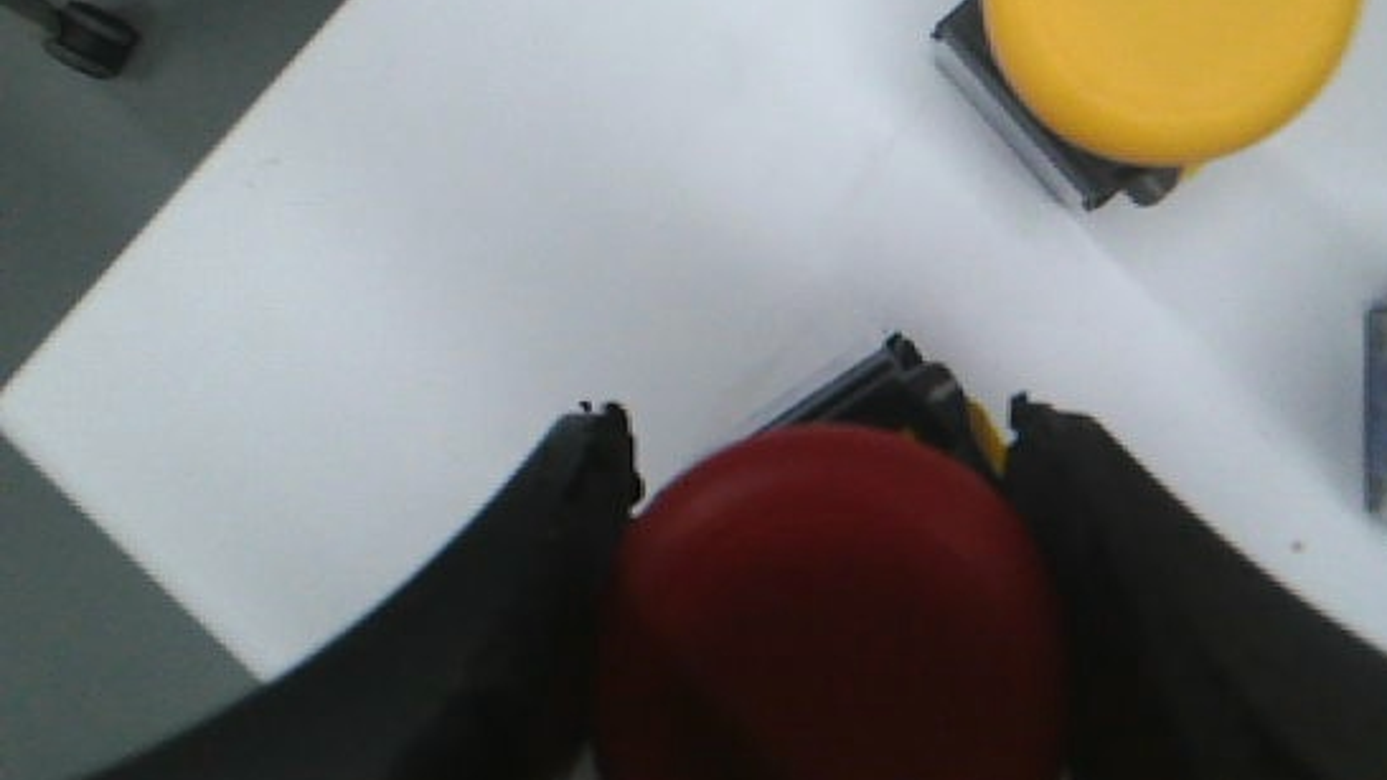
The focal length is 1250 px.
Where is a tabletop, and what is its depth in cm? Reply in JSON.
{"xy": [636, 171], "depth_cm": 20.9}
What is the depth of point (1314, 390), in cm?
20.2
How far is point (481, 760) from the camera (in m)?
0.063
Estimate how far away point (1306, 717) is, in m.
0.064
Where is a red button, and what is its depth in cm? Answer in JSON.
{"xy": [829, 638], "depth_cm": 9.3}
